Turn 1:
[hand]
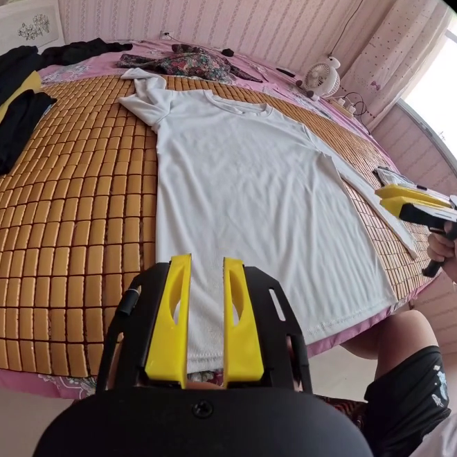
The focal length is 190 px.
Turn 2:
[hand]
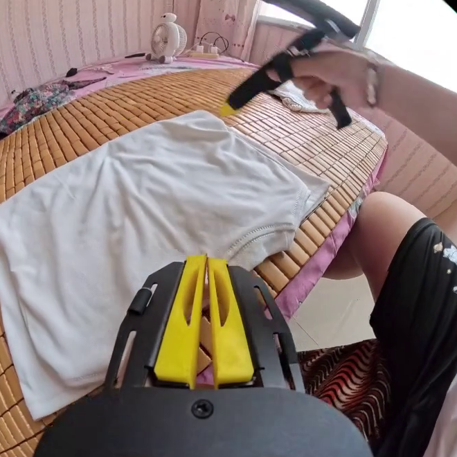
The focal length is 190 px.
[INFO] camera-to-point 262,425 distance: 35 millimetres.
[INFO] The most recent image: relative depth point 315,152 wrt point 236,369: 403 millimetres.
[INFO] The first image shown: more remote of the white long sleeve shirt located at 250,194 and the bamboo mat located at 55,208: The white long sleeve shirt.
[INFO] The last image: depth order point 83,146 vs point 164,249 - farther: Point 83,146.
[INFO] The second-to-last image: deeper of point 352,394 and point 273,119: Point 352,394.
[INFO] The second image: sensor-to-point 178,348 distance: 62 millimetres.
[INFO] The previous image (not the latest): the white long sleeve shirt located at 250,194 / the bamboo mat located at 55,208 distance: 352 millimetres.
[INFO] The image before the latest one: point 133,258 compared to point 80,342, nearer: Point 80,342.
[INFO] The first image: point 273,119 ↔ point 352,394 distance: 1498 millimetres.
